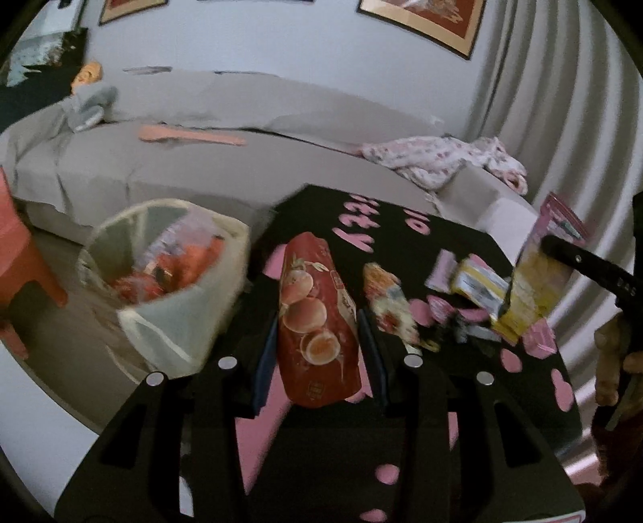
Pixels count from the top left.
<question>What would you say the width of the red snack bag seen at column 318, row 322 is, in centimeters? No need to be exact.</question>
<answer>4 cm</answer>
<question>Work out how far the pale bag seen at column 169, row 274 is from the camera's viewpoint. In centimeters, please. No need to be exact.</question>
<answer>24 cm</answer>
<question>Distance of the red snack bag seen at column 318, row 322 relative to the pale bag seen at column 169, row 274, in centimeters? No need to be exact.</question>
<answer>22 cm</answer>
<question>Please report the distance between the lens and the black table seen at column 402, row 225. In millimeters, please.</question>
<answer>498 mm</answer>
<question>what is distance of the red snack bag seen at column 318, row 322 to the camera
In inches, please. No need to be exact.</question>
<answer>4 in</answer>
